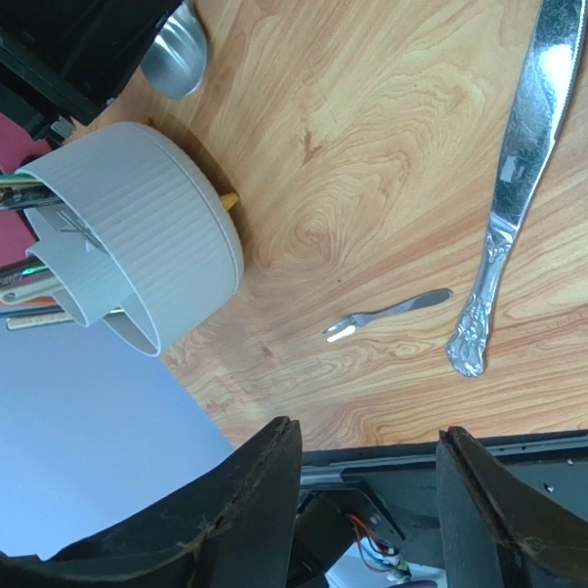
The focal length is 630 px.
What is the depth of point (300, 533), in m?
0.636
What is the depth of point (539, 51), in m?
0.212
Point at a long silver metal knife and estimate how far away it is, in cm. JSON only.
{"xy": [557, 45], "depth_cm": 20.6}
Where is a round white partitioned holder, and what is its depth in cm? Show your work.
Position in the image: (140, 250)
Endpoints: (59, 279), (214, 188)
Size in pixels = √((214 - 59)² + (279 - 188)²) = 180 px
Real size ≈ 11.3 cm
Depth = focal length × real size / size in pixels = 630 × 11.3 / 180 = 39.5 cm
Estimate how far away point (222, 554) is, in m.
0.074
